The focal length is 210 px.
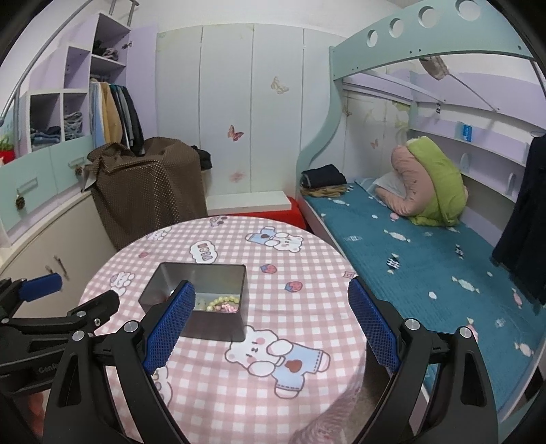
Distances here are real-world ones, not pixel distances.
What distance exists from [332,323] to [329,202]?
1.243 m

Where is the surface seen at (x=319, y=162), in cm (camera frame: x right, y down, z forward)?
(43.4, -54.7, 169.2)

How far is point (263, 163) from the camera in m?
1.659

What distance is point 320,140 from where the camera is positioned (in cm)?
159.5

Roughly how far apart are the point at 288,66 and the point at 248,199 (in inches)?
44.57

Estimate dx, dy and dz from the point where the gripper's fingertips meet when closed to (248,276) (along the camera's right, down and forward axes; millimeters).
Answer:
(-39, 55, 260)

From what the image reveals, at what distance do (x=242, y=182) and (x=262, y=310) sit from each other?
149.2 cm

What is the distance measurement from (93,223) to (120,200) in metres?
0.207

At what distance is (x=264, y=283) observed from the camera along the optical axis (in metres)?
0.373

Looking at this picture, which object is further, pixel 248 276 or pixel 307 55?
pixel 307 55

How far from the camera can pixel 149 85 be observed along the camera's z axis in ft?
3.765

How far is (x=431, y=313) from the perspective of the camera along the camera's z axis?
55.4cm

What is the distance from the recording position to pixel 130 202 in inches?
34.68

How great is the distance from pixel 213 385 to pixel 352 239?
0.976 m

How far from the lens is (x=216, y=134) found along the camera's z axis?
149.7 centimetres

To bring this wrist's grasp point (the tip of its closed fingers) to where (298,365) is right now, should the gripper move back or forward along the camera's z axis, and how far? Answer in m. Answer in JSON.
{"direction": "forward", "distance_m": 0.098}

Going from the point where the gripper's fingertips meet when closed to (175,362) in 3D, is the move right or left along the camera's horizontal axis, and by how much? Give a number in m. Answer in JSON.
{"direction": "left", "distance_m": 0.128}

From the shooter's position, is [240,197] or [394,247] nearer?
[394,247]

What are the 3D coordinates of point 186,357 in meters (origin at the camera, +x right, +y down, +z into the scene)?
(-0.112, 0.177, 0.234)

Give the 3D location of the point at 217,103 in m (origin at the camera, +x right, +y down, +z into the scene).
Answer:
(-0.388, -0.943, 1.379)

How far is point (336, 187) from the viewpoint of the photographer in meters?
1.534

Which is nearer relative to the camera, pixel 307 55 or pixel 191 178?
pixel 191 178

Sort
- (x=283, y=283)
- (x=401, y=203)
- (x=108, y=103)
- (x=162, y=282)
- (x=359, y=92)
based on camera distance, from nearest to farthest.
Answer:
(x=162, y=282) → (x=283, y=283) → (x=108, y=103) → (x=401, y=203) → (x=359, y=92)

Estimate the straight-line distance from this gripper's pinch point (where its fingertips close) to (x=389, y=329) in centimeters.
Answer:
7.8

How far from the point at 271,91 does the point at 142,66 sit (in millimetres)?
1068

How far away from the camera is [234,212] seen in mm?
1515

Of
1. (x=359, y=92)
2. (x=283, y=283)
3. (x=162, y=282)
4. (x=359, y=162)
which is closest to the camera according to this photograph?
(x=162, y=282)
